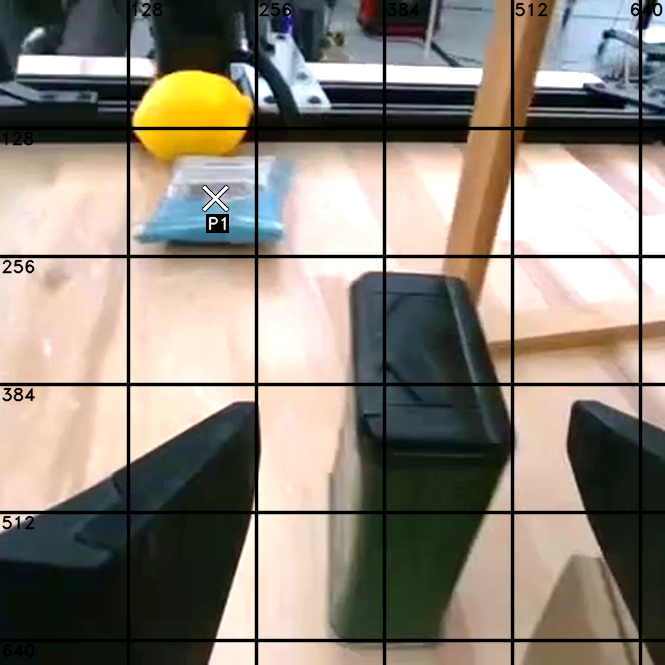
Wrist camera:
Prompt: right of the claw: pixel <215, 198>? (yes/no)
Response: no

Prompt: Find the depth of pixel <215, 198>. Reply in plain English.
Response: Looks like 30.7 cm.

